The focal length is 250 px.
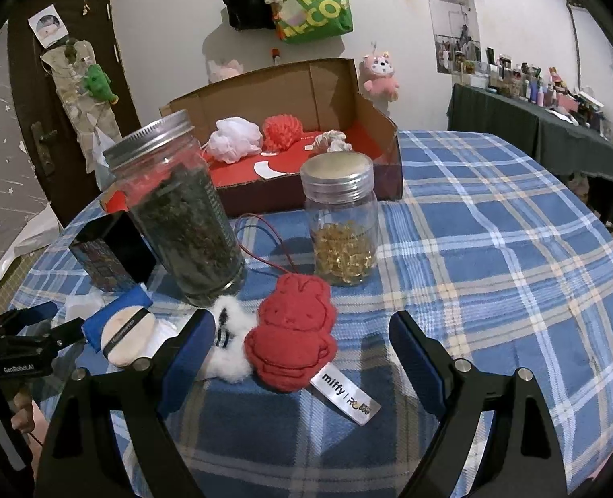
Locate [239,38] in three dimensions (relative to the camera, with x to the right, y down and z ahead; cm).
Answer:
(-32.7, -104.7, 87.0)

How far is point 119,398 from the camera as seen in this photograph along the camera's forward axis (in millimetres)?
51

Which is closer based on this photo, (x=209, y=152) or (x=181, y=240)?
(x=181, y=240)

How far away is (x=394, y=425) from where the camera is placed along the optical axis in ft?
0.300

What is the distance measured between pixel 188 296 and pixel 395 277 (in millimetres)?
147

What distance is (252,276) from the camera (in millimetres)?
185

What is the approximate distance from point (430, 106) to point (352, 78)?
1.016 metres

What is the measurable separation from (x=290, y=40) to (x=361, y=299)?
3.688 ft

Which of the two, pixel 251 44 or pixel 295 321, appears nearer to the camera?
pixel 295 321

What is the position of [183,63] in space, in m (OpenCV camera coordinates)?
(-0.660, -1.006, 0.945)

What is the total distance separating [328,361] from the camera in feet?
0.360

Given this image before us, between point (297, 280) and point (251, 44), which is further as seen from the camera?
point (251, 44)

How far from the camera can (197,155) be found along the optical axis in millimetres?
125

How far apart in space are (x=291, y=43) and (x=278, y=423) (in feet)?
4.011

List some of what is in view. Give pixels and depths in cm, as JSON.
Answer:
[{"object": "red pouf", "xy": [282, 134], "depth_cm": 35.8}, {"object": "scrunchie", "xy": [332, 140], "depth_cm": 28.8}, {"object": "cardboard box", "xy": [383, 122], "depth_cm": 22.0}, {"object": "white pouf", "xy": [233, 140], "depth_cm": 34.3}, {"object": "red Miffy plush", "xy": [292, 332], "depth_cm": 11.1}]

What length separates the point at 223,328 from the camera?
14.5 cm

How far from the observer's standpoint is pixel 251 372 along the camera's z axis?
0.125 metres

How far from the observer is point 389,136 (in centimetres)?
20.7
